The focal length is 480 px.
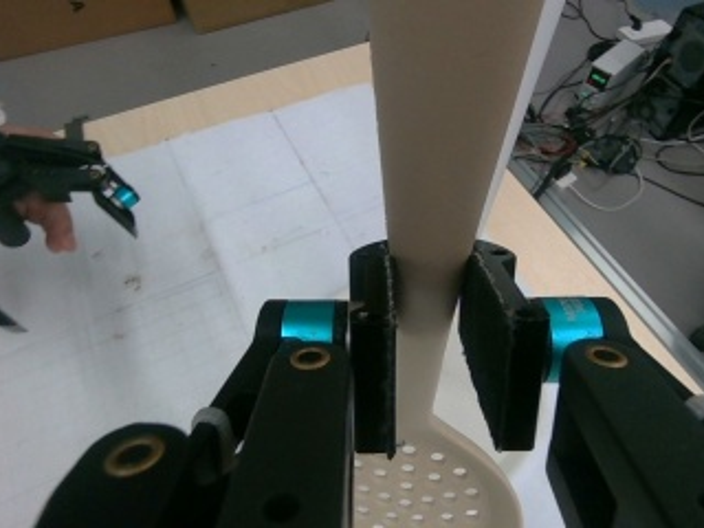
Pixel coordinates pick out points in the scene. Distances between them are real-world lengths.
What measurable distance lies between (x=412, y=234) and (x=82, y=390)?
41.4 centimetres

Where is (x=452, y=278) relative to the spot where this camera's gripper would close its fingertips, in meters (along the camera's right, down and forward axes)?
(0.005, -0.003, -0.015)

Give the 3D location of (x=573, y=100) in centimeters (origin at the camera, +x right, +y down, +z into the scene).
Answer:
(74.5, -55.2, 156.4)

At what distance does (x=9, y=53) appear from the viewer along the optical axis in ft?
5.361

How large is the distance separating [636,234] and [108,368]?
133.7 centimetres

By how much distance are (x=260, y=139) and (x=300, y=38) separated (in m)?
1.327

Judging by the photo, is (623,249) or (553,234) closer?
(553,234)

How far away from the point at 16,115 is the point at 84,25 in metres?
0.397

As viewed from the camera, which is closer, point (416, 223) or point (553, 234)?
point (416, 223)

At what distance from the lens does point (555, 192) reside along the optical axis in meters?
1.369

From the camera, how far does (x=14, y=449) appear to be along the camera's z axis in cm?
38.4

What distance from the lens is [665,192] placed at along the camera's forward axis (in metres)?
1.361

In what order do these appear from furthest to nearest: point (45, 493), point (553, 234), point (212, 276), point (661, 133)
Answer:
point (661, 133)
point (553, 234)
point (212, 276)
point (45, 493)

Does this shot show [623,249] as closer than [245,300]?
No

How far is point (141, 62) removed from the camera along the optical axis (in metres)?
1.646

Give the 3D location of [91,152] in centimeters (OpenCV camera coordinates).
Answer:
(-18.2, -7.8, 34.4)

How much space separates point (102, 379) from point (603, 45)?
6.345ft

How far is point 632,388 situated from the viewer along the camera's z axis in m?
0.059

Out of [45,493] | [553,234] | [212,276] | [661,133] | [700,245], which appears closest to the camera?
[45,493]

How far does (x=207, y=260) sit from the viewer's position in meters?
0.476

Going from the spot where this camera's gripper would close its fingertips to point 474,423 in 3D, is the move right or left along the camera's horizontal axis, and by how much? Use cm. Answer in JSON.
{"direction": "right", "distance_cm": 8.2}

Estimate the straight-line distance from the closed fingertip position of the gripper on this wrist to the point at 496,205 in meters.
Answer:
0.440

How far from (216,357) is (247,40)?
61.96 inches

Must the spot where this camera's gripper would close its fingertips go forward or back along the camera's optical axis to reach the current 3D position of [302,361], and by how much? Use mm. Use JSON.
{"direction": "back", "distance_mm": 43}

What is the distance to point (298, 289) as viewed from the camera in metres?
0.457

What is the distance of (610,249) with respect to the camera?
1.264m

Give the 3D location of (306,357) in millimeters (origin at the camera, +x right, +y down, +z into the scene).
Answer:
(-6, 13, 70)
